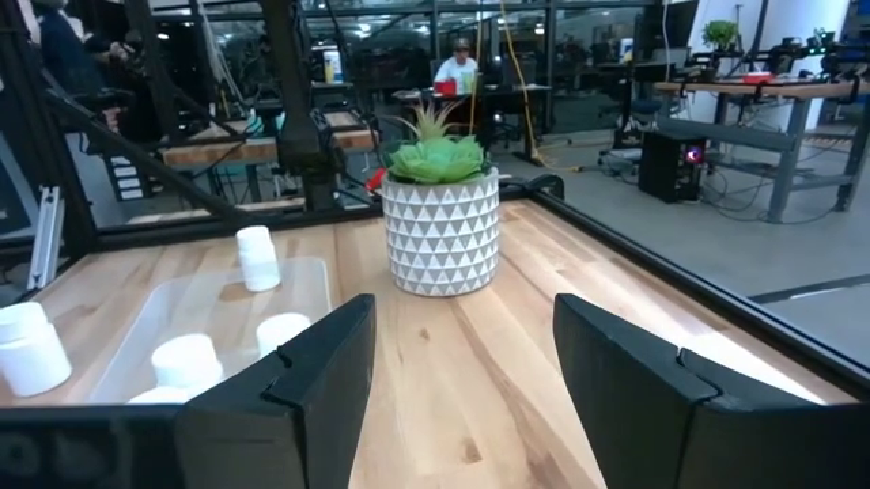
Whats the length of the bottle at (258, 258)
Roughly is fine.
0.08m

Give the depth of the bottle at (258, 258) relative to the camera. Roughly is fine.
0.51m

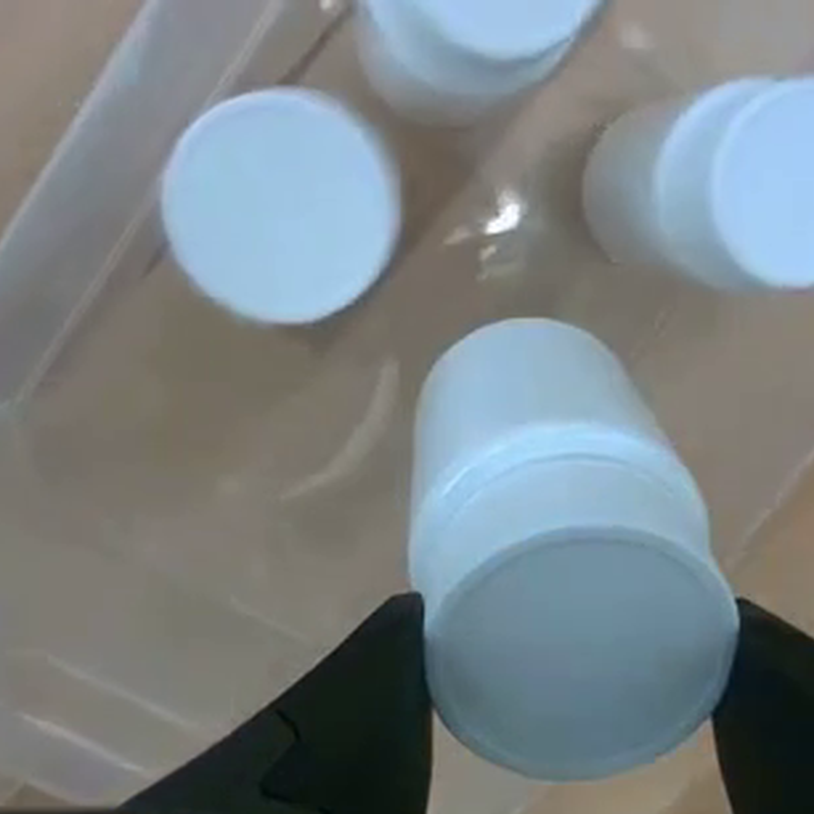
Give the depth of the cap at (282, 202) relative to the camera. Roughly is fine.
0.14m

